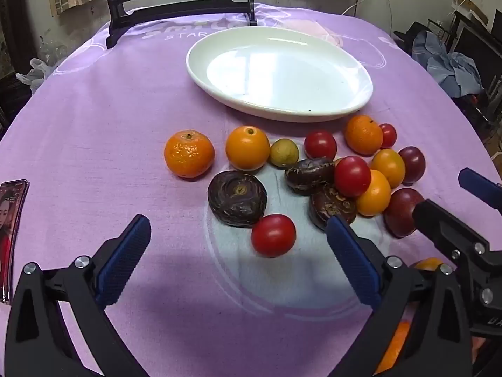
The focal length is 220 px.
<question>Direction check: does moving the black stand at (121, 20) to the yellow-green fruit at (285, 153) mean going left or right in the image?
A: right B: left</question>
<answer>A</answer>
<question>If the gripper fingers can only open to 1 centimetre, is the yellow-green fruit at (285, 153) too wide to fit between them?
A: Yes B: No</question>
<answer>A</answer>
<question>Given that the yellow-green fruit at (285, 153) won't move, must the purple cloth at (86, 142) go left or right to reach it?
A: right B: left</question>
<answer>A</answer>
